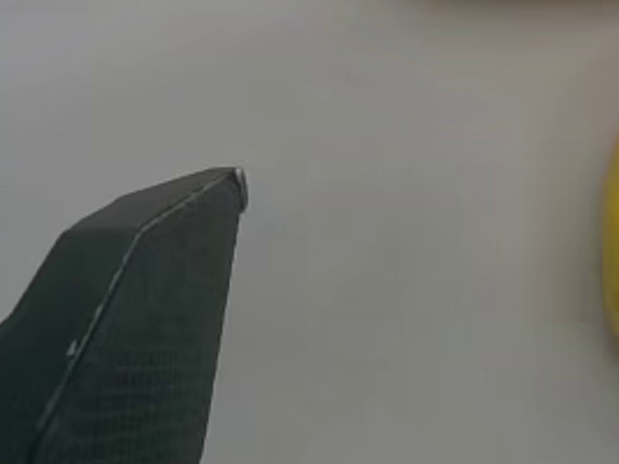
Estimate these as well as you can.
When you look at this photo, can you tell me which of the two, pixel (501, 175) or pixel (179, 372), is positioned farther away from the camera that took it?
a) pixel (179, 372)
b) pixel (501, 175)
b)

Need depth of pixel (511, 390) from the camera.
a) 18.9 centimeters
b) 34.4 centimeters
a)

How far does pixel (191, 200) lie from the point of view of this shot?
a) 15.2 centimeters
b) 25.7 centimeters
c) 8.9 centimeters
d) 5.3 centimeters
c)

Estimate depth: pixel (151, 458).
a) 7.7 centimeters
b) 13.9 centimeters
a)

What depth does the camera see pixel (571, 421) at?
a) 11.6 centimeters
b) 18.5 centimeters
c) 7.3 centimeters
b)

Could you estimate how far pixel (177, 305) is from the camera?
a) 8.4 centimeters
b) 5.2 centimeters
a)

